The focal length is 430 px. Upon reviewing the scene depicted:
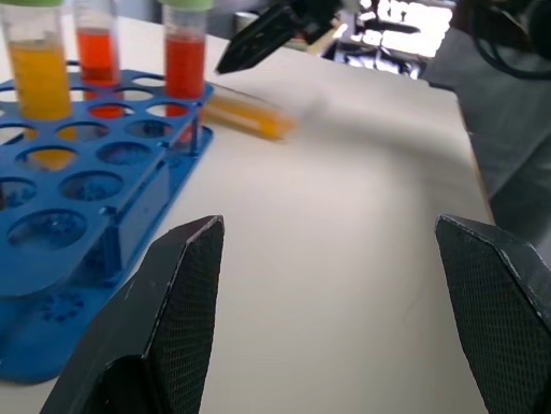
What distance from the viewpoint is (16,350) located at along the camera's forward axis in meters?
0.175

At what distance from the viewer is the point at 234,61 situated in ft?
1.323

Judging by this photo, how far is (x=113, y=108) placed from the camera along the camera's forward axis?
30.1 cm

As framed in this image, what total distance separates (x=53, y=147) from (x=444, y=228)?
21.6cm

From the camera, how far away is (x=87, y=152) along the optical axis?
23.3 centimetres

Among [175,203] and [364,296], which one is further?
[175,203]

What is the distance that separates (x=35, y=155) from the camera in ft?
0.762

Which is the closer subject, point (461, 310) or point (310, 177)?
point (461, 310)

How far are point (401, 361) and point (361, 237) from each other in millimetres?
95

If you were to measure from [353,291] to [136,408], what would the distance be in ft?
0.602

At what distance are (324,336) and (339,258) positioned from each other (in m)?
0.060

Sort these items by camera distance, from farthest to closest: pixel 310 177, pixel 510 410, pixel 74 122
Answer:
1. pixel 310 177
2. pixel 74 122
3. pixel 510 410

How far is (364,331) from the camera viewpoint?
21.1cm

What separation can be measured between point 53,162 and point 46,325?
9.4 centimetres

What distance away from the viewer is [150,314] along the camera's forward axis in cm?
6.5

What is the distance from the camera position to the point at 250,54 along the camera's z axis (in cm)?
39.3

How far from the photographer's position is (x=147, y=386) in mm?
62

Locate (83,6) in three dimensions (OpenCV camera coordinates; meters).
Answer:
(-0.133, -0.139, 0.292)

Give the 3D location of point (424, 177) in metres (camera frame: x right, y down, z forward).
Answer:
(0.128, -0.025, 0.360)

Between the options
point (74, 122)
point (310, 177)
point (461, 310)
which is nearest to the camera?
point (461, 310)

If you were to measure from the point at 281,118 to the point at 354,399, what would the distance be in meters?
0.258

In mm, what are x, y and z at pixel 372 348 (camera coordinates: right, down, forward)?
(46, 67, 203)
